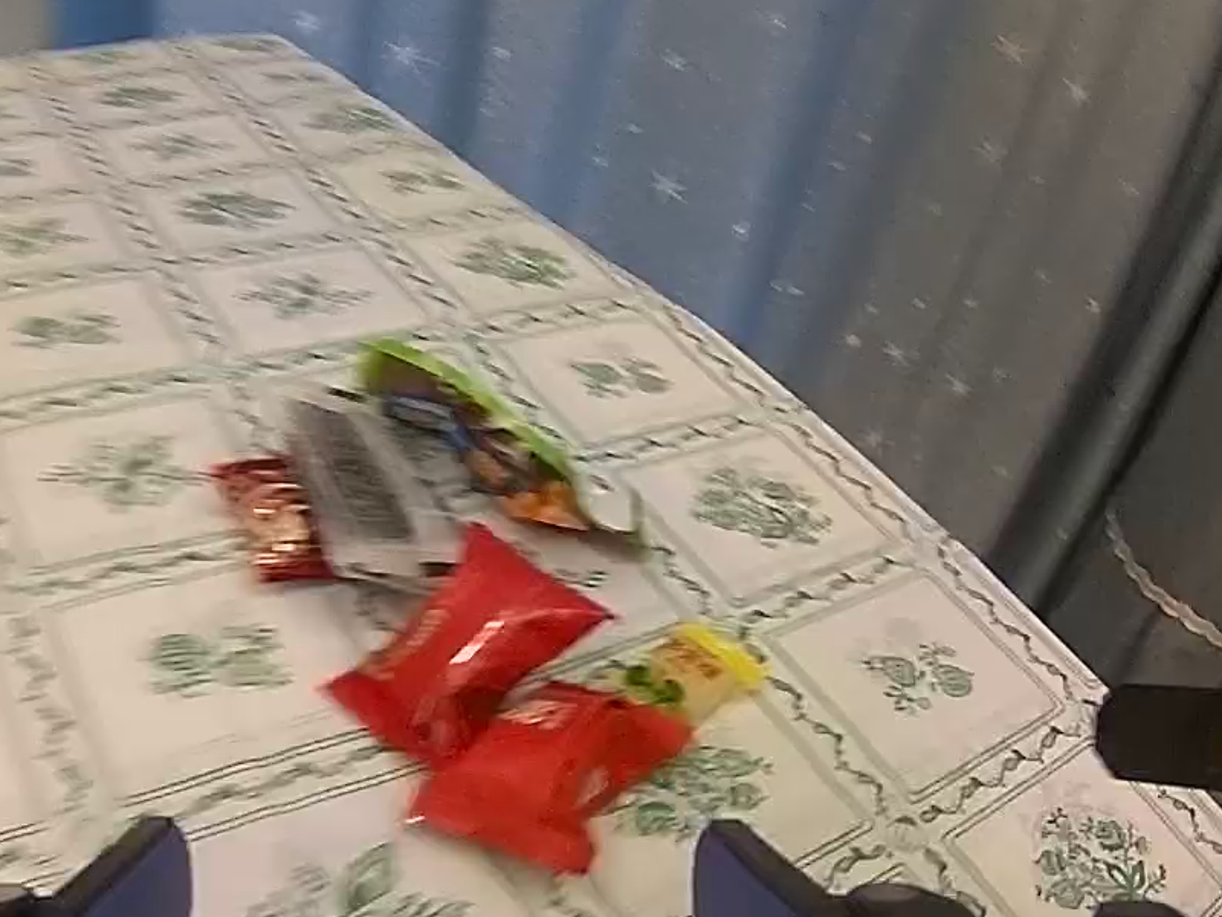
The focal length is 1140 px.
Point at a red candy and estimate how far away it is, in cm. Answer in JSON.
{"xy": [500, 612], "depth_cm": 29.5}
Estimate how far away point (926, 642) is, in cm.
36.3
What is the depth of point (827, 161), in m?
1.04
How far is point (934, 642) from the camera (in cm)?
36.3
